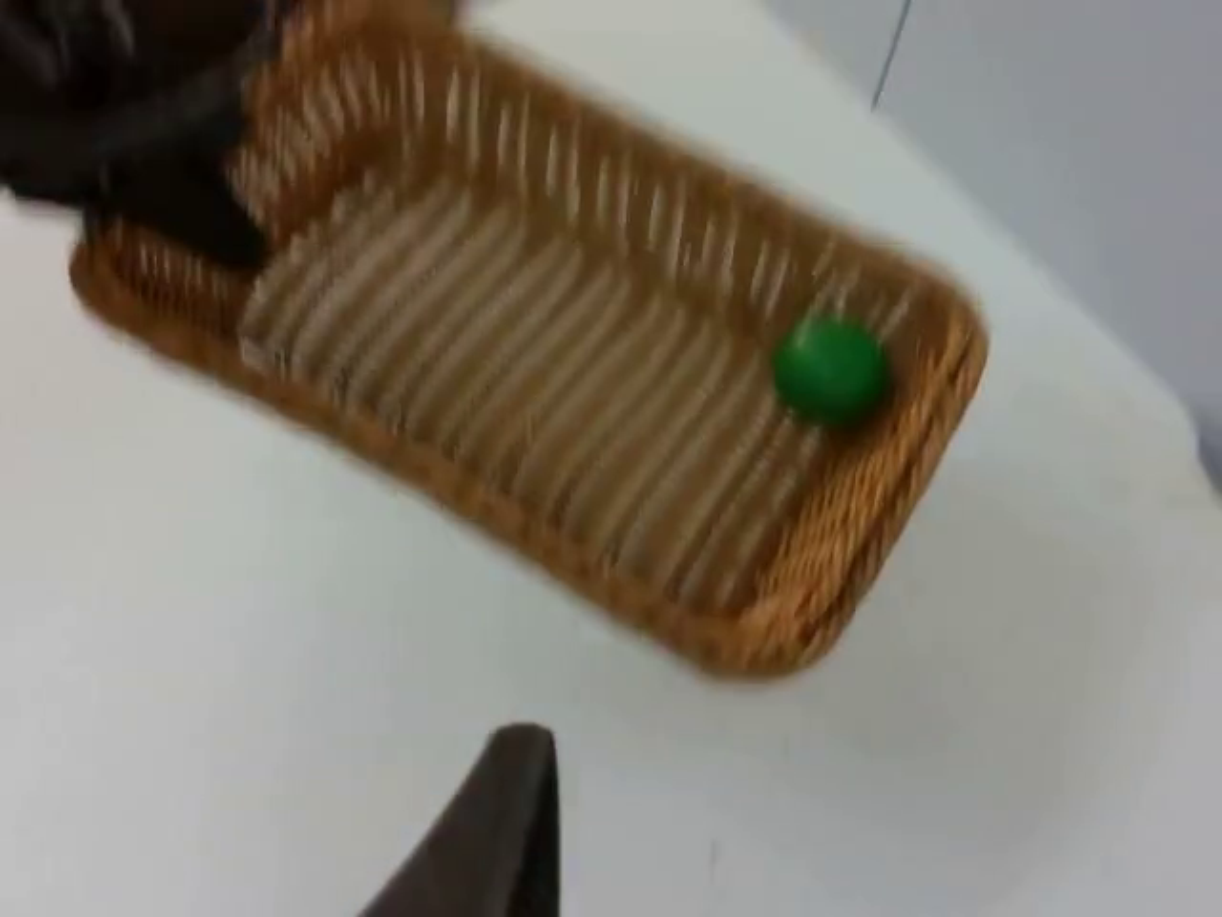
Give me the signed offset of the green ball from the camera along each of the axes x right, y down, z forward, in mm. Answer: [90, -52, 475]
